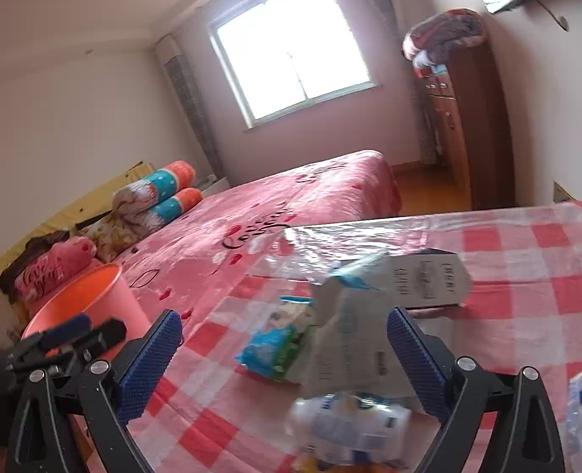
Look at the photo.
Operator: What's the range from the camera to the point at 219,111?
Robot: 266.1 cm
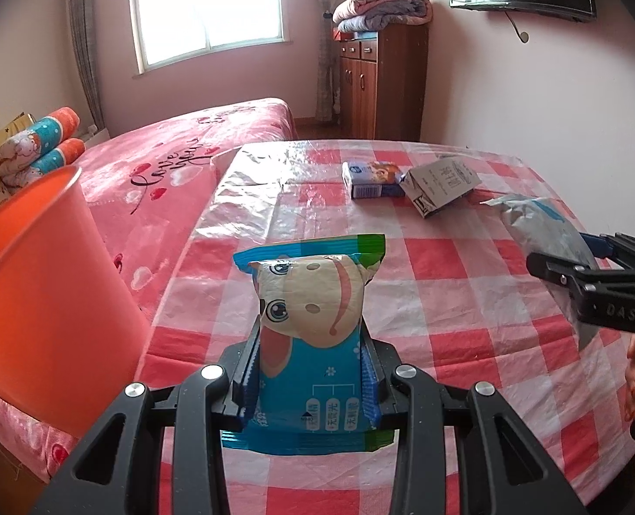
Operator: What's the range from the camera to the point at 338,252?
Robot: 12.3 cm
